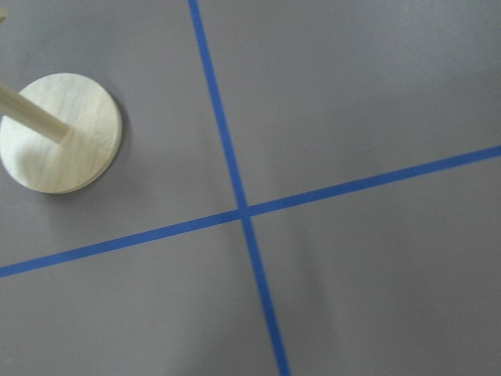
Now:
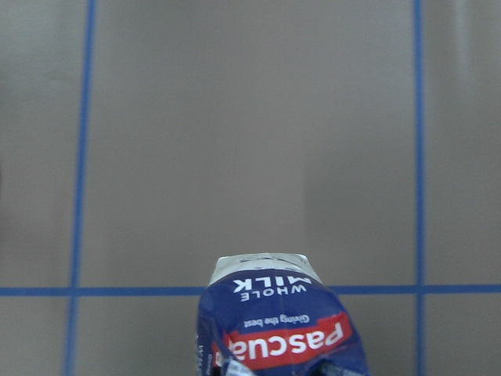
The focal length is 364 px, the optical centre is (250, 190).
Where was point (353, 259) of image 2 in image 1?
out of view
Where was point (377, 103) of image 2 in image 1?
out of view
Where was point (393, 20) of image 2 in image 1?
out of view
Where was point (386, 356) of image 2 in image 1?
out of view
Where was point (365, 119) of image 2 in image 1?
out of view
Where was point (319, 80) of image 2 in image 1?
out of view
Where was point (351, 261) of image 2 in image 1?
out of view
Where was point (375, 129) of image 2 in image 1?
out of view
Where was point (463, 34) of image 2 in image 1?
out of view
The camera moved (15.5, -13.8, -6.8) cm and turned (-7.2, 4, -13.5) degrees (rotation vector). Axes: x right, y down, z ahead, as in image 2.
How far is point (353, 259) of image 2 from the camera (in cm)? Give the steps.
Match in image 1: out of view, so can't triangulate
Depth: about 43.1 cm
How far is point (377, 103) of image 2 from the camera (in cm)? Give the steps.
Match in image 1: out of view, so can't triangulate
Depth: about 44.4 cm
